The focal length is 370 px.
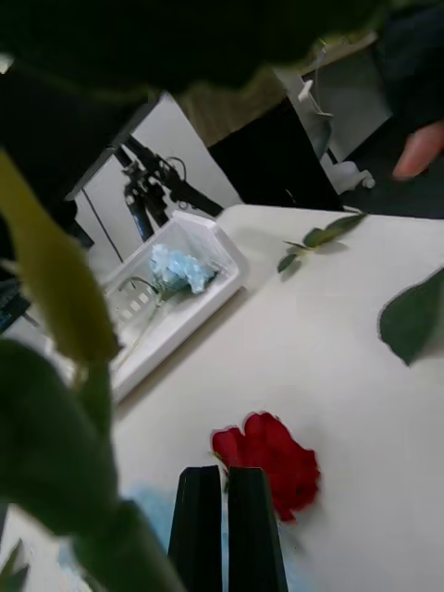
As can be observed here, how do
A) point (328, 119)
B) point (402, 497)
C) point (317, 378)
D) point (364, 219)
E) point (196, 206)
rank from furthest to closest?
1. point (328, 119)
2. point (196, 206)
3. point (364, 219)
4. point (317, 378)
5. point (402, 497)

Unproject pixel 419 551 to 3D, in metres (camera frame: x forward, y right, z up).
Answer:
(0.225, 0.126, -0.159)

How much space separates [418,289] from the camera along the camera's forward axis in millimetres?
354

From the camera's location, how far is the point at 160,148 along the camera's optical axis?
207.9cm

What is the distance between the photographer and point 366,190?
81.38 inches

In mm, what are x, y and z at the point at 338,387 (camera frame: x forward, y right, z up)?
(350, 116, -87)

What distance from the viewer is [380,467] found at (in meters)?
0.27

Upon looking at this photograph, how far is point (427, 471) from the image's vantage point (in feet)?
0.83

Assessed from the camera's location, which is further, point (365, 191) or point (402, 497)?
point (365, 191)

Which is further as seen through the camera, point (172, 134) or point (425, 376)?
point (172, 134)

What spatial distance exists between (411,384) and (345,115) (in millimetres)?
2485

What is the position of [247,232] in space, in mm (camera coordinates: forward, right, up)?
(770, 64, 137)

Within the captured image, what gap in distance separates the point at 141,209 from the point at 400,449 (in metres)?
0.87

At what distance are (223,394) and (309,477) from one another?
183mm

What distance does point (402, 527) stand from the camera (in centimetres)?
23.8

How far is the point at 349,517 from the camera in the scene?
26.2cm

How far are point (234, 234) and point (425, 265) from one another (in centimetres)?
46.9

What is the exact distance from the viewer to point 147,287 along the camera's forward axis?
2.525ft

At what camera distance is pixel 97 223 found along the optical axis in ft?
6.92

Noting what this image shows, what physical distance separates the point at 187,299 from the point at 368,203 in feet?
5.30

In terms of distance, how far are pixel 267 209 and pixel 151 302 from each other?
32.0 cm

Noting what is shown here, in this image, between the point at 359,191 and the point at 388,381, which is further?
the point at 359,191

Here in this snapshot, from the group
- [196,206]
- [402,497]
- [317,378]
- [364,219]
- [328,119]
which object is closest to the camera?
[402,497]
